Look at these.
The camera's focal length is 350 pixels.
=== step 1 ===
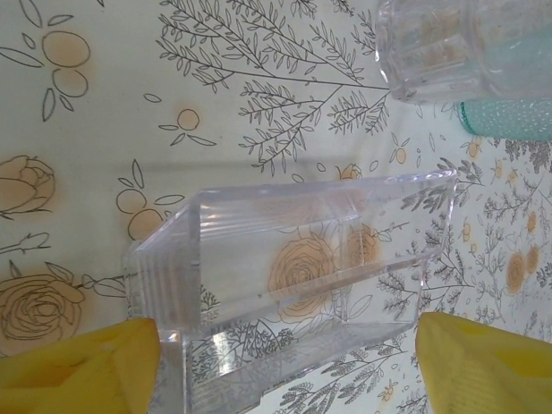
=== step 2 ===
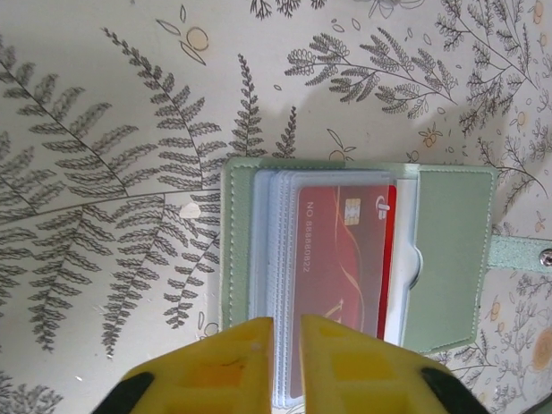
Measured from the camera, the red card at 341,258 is 0.144 m away.
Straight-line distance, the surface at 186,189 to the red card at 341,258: 0.068 m.
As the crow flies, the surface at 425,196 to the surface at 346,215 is 0.053 m.
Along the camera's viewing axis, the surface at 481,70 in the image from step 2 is 0.198 m out.
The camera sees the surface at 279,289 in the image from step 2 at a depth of 0.132 m.
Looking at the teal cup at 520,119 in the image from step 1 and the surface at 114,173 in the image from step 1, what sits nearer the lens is the surface at 114,173 in the image from step 1.
